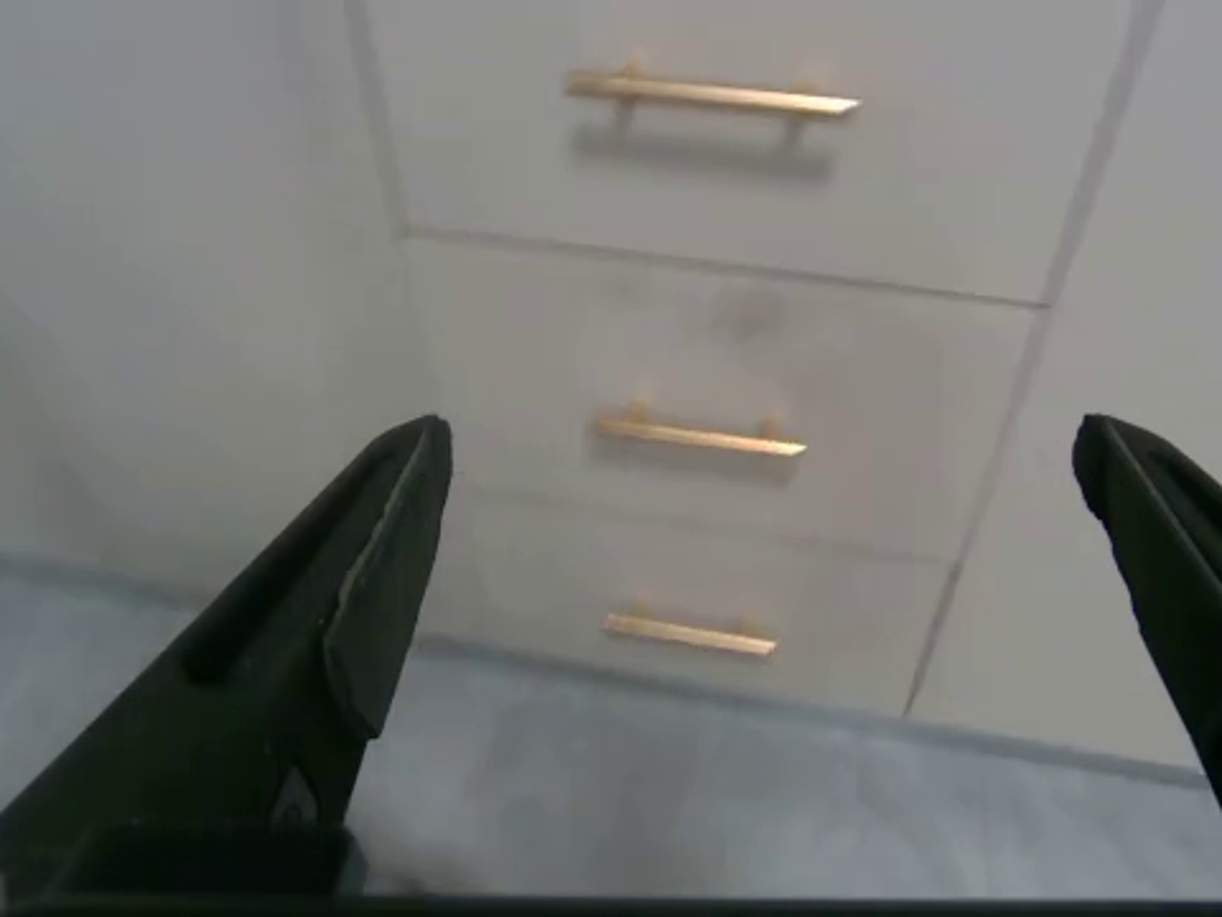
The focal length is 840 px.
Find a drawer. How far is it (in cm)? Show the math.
Location: (910, 194)
Opposite edges: (395, 150), (1085, 150)
Apparent size = 1085 − 395 = 690 px
Real size ≈ 37.4 cm
Distance from the camera = focal length × real size / apparent size = 840 × 37.4 / 690 = 45.5 cm
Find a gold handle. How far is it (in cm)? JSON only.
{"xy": [627, 87], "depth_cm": 42.0}
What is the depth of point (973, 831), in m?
0.76
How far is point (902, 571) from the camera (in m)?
0.63
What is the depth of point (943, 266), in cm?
46.8
